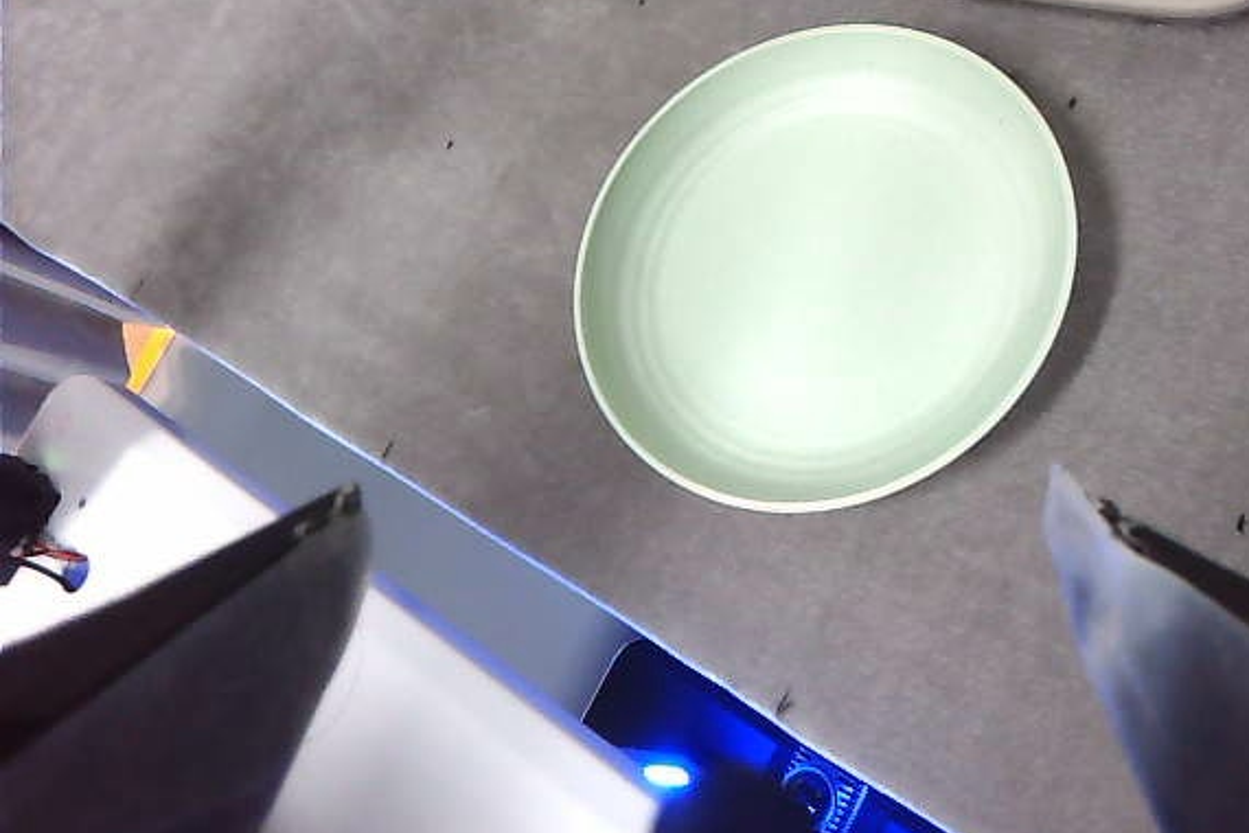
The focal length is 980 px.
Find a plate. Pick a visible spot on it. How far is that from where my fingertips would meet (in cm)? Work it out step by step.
Where the fingertips would meet: pixel (717, 512), depth ≈ 13.4 cm
Plate: pixel (833, 268), depth ≈ 39.6 cm
Forward = object depth − fingertip depth = 39.6 − 13.4 = 26.2 cm
Right of the fingertips ≈ 4.6 cm
Down from the fingertips ≈ -4.7 cm
Total distance = √(forward² + right² + down²) = √(26.2² + 4.6² + (-4.7)²) = 27.0 cm
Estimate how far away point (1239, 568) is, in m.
0.310
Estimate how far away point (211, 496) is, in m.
0.492
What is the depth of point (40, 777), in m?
0.073
